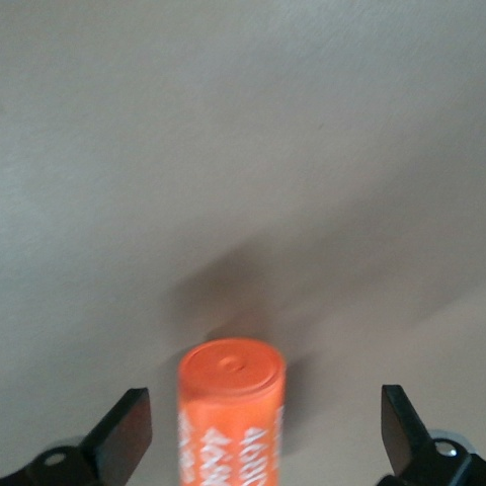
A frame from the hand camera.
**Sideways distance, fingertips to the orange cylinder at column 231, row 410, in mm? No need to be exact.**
Left 14 mm

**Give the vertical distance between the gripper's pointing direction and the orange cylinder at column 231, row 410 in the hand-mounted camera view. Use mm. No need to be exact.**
Down 3 mm

